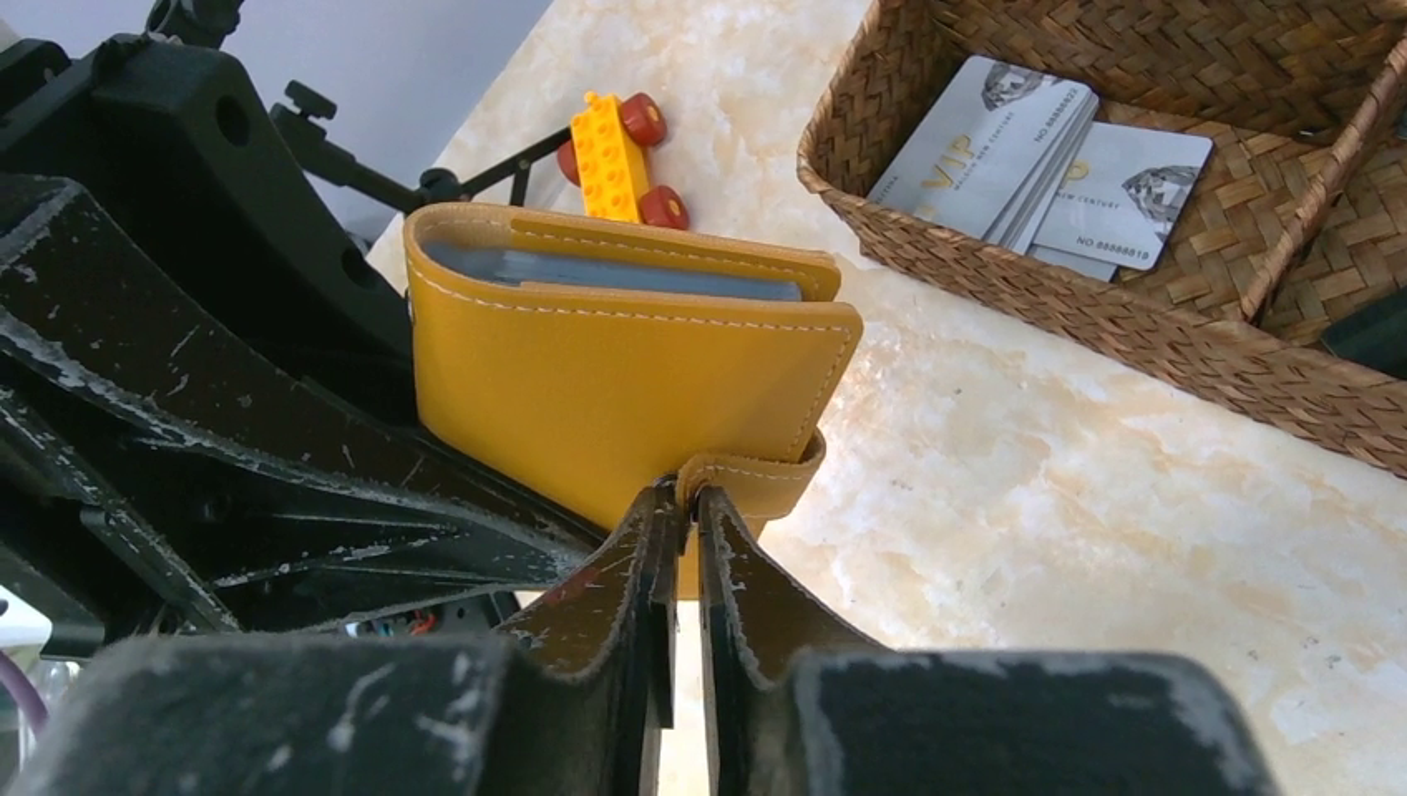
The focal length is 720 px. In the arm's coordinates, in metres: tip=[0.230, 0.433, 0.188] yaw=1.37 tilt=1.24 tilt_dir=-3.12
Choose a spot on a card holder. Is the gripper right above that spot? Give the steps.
Card holder: at (603, 388)
Spot straight below the gripper: (913, 563)
Error right in the picture ≈ 0.005 m (as if seen from straight overhead; perspective puts the point's pixel left of the landing spot)
Error up in the picture ≈ 0.013 m
Picture right, in the arm's axes = (cos(yaw), sin(yaw)) = (cos(1.37), sin(1.37)) = (0.199, 0.980)
Picture up, in the arm's axes = (-sin(yaw), cos(yaw)) = (-0.980, 0.199)
Move = error right × picture right + error up × picture up = 0.005 × (0.199, 0.980) + 0.013 × (-0.980, 0.199) = (-0.012, 0.007) m
Goal = tip + move = (0.230, 0.433) + (-0.012, 0.007) = (0.218, 0.440) m
Distance to move = √((-0.012)² + 0.007²) = 0.014 m
Lined up (within 0.02 m)? 0.014 < 0.02, so yes
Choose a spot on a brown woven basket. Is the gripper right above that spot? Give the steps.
Brown woven basket: at (1268, 75)
Spot straight below the gripper: (913, 563)
Error right in the picture ≈ 0.137 m
Error up in the picture ≈ 0.142 m
Picture right, in the arm's axes = (cos(yaw), sin(yaw)) = (cos(1.37), sin(1.37)) = (0.199, 0.980)
Picture up, in the arm's axes = (-sin(yaw), cos(yaw)) = (-0.980, 0.199)
Move = error right × picture right + error up × picture up = 0.137 × (0.199, 0.980) + 0.142 × (-0.980, 0.199) = (-0.112, 0.163) m
Goal = tip + move = (0.230, 0.433) + (-0.112, 0.163) = (0.118, 0.596) m
Distance to move = √((-0.112)² + 0.163²) = 0.198 m
Lined up (within 0.02 m)? 0.198 ≥ 0.02, so no
